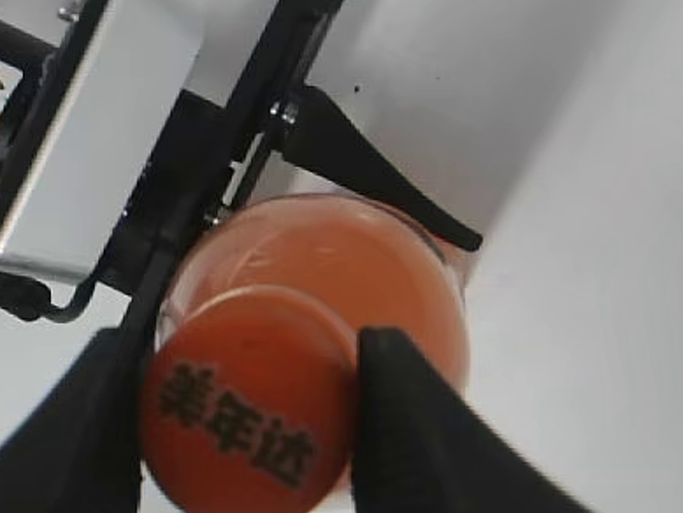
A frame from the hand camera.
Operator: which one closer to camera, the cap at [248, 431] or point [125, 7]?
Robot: The cap at [248, 431]
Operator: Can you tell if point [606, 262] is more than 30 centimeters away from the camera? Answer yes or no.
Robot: Yes
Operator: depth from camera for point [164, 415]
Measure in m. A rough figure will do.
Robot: 0.11 meters
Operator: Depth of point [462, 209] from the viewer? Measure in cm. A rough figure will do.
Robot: 39 centimeters
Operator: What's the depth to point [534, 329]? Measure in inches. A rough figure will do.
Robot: 15 inches
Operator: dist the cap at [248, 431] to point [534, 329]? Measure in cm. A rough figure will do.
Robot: 29 centimeters
